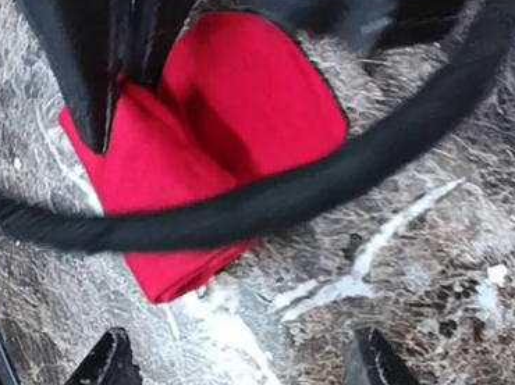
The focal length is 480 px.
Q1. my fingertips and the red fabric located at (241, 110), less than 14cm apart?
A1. Yes.

